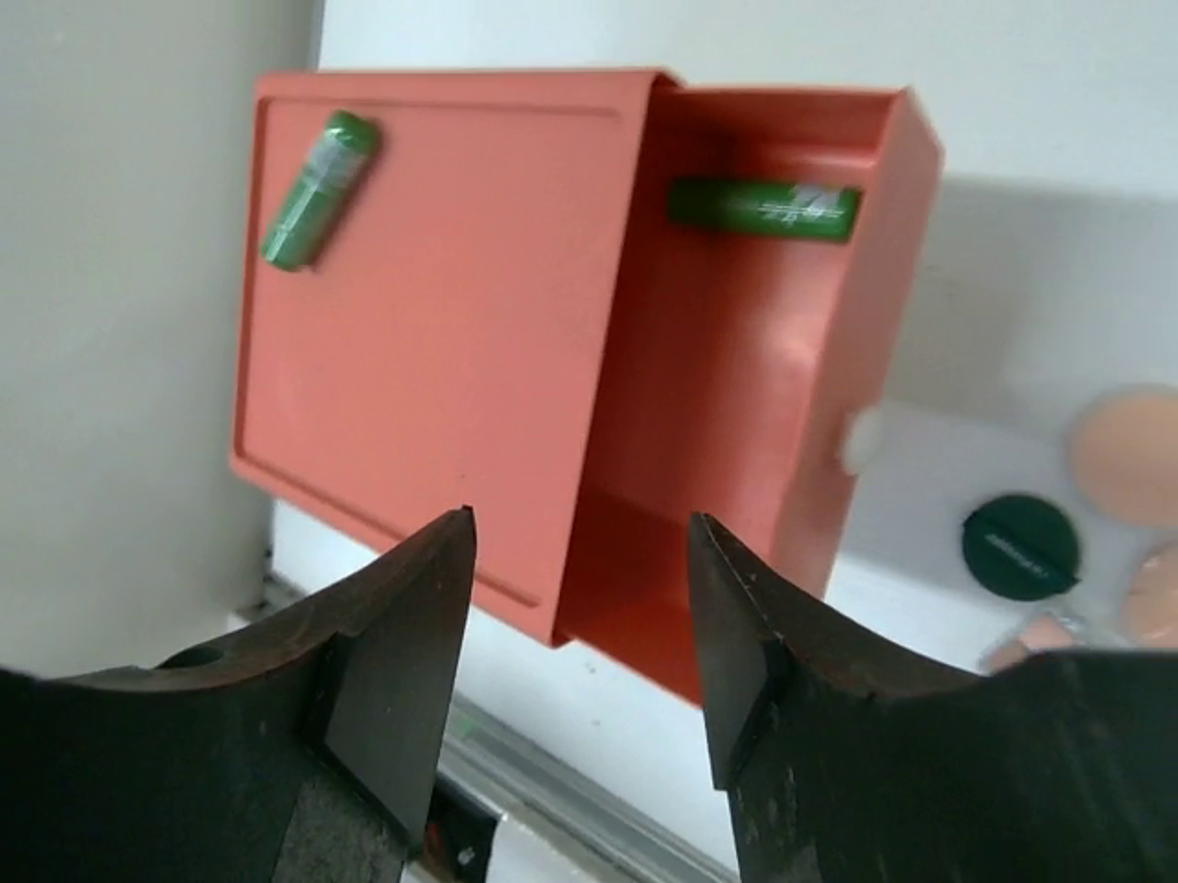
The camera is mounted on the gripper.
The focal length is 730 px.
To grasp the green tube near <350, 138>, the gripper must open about 19 millimeters.
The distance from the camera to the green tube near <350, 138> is 268 millimeters.
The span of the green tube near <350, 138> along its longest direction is 70 millimeters.
